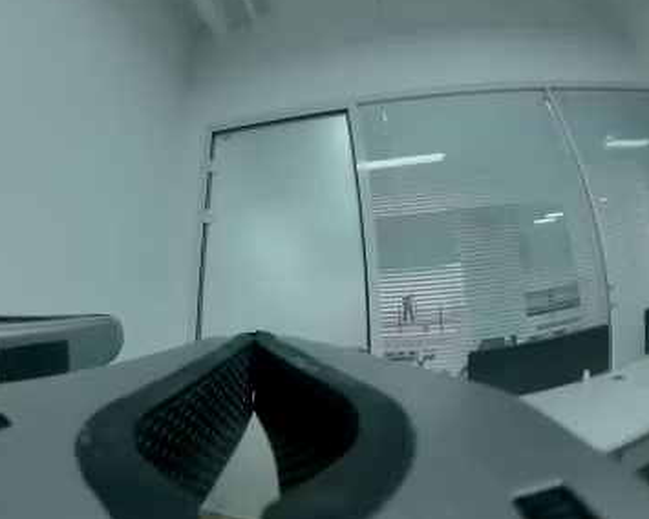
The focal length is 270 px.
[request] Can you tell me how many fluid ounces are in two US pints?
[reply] Two US pints are 32 US fluid ounces.
[request] Depth to the door @ x=282, y=245, please. Report lengths in m. Round it.
[reply] About 1.4 m
[request] Based on this photo, what's the distance between pixel x=138, y=298 and pixel x=260, y=225 (m)? Round it.
[reply] About 0.8 m
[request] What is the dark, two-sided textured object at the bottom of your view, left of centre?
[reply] It looks like the pair of fingers of my own gripper, with textured inner pads.
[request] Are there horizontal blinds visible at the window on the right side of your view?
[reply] Yes, there are horizontal blinds there.
[request] Depth comparison between pixel x=260, y=161 and pixel x=138, y=298: which is farther?
[reply] Pixel x=260, y=161
[request] depth from camera for pixel x=114, y=21
Report lengths in m. Round it.
[reply] About 0.9 m
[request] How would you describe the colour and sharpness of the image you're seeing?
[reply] Greenish tint, washed out and slightly soft.
